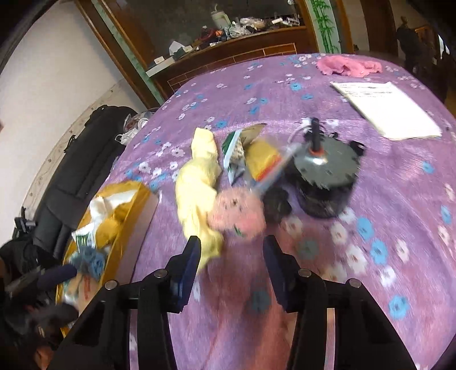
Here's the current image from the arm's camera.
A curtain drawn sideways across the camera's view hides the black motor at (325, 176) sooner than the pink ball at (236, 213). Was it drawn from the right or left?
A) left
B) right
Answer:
B)
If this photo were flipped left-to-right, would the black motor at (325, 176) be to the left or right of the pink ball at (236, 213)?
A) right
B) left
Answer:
B)
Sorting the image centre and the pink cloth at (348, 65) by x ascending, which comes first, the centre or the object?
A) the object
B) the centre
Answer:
B)
